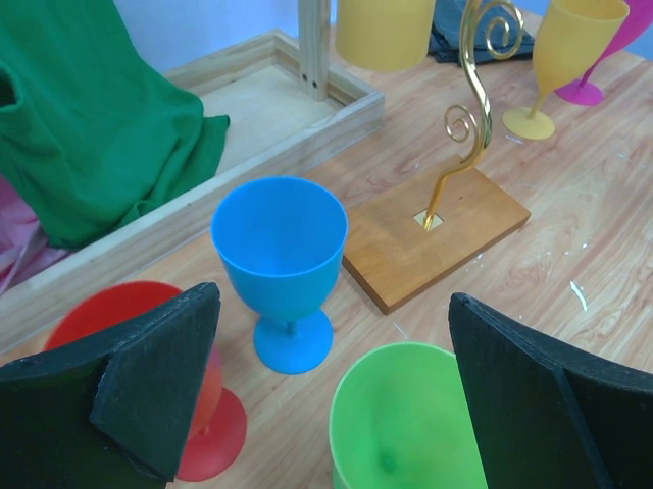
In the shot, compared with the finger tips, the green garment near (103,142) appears higher.
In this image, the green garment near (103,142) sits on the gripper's left.
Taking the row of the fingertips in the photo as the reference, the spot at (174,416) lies below it.
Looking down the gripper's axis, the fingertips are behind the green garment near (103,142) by 9.9 in.
